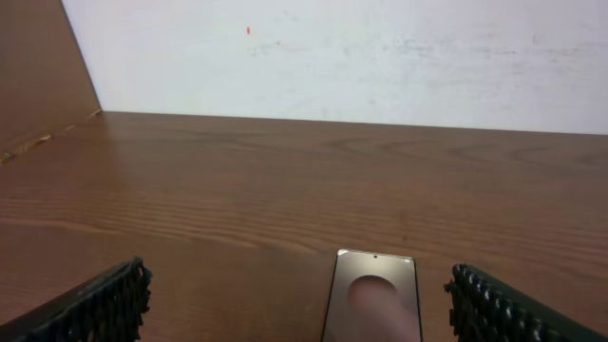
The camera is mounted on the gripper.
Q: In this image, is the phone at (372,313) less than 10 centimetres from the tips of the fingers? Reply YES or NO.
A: NO.
